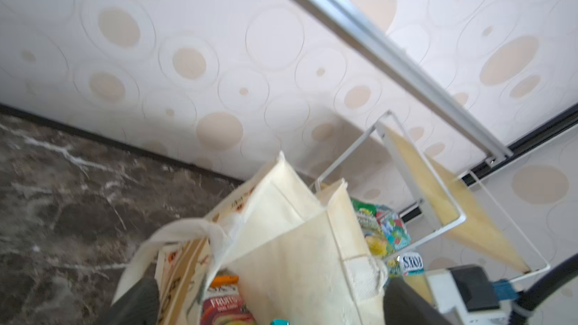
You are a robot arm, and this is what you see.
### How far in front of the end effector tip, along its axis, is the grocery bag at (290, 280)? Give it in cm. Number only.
14.1

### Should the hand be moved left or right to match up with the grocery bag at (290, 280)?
right

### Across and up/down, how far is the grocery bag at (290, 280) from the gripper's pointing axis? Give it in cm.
right by 2.8, down by 17.5

